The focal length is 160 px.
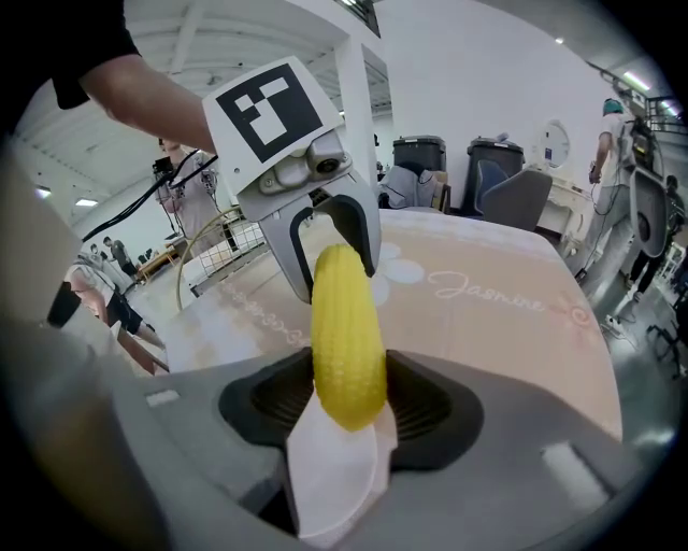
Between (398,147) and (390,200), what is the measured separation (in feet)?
3.047

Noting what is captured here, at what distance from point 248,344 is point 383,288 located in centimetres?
19.1

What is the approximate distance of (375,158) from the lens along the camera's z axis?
67.05 inches

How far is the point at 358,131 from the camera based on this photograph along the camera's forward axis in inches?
57.10

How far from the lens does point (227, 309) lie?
22.1 centimetres

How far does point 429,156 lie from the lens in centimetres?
140.6

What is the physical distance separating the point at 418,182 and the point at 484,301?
129.1 cm

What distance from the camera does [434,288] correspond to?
0.693 feet

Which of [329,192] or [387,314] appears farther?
[387,314]

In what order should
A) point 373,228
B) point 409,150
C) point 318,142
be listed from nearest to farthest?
point 318,142
point 373,228
point 409,150

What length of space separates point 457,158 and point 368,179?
1358 mm

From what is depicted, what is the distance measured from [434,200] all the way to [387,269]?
1.224 meters

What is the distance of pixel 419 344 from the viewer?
0.154m

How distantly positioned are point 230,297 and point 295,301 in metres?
0.129

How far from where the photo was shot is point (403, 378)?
7.1 centimetres

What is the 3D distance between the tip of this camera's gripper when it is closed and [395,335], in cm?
8.6

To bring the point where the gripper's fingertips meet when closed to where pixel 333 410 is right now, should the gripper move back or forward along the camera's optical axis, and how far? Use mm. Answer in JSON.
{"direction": "back", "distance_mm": 30}

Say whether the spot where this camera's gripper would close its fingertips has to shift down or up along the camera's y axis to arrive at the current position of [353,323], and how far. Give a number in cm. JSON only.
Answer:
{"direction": "up", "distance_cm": 2.0}

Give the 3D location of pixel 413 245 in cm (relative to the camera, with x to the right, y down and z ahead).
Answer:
(12.6, -5.0, 30.1)

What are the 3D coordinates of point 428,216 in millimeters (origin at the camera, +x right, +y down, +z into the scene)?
(218, -150, 406)

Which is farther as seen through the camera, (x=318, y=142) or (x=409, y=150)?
(x=409, y=150)

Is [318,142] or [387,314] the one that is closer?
[318,142]

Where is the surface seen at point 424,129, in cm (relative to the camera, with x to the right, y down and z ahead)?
(105.3, -198.5, 171.6)

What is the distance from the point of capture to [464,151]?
1606 millimetres

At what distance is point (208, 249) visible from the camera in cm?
88.5

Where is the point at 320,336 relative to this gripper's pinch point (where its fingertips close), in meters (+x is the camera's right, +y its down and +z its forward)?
(-0.011, -0.011, -0.007)

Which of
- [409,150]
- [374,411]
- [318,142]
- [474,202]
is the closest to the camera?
[374,411]
